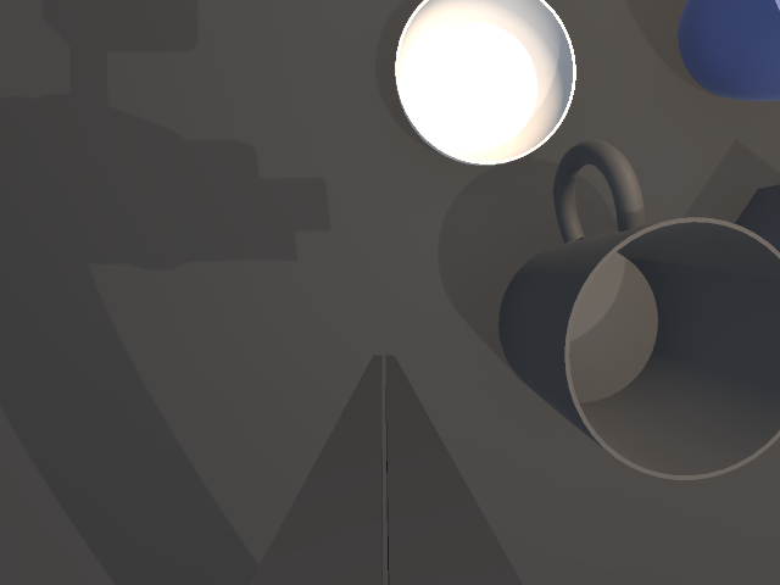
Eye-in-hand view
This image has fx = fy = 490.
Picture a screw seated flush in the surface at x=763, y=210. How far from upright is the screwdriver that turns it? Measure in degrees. 90°
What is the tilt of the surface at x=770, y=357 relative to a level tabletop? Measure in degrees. 88°
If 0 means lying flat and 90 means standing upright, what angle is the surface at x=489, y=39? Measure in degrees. 0°
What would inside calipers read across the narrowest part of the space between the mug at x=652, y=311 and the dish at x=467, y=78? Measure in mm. 15 mm
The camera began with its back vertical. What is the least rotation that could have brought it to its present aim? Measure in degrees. 85°
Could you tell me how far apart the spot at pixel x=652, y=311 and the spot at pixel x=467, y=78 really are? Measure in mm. 160 mm
